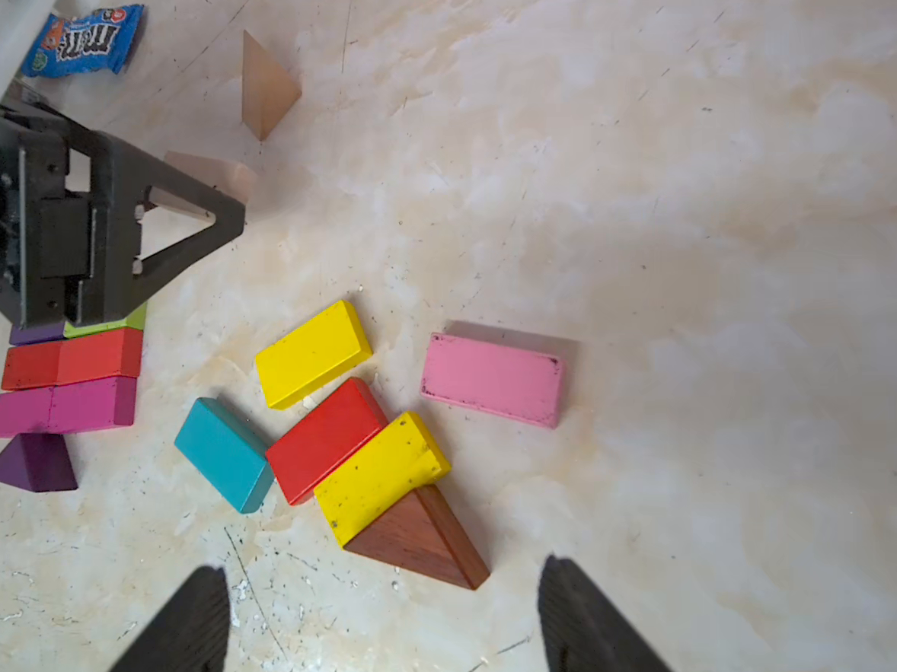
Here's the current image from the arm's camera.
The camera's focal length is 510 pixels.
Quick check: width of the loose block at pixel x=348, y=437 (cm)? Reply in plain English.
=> I'd say 2.9 centimetres.
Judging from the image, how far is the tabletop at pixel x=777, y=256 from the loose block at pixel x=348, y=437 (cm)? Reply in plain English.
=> I'd say 20.1 centimetres.
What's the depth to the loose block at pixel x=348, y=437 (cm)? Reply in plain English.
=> The camera is 25.3 centimetres from the loose block at pixel x=348, y=437.
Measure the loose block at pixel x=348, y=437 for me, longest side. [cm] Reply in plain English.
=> Maybe 6.4 centimetres.
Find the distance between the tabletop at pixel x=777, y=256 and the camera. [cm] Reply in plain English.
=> Looks like 21.2 centimetres.
